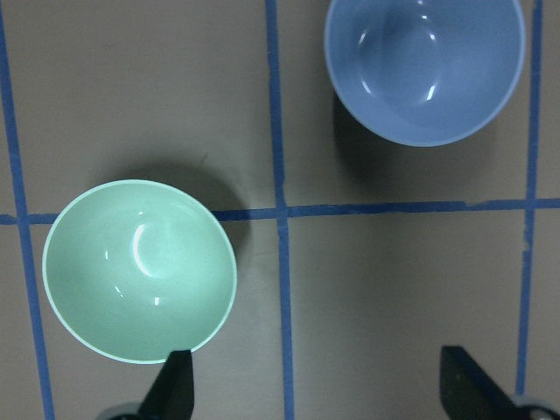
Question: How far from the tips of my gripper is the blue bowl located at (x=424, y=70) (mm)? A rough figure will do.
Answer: 294 millimetres

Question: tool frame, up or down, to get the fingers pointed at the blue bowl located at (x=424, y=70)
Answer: up

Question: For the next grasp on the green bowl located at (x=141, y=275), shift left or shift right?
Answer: left

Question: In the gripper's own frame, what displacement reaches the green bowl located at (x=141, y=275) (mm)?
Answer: left 147 millimetres, down 28 millimetres and forward 220 millimetres

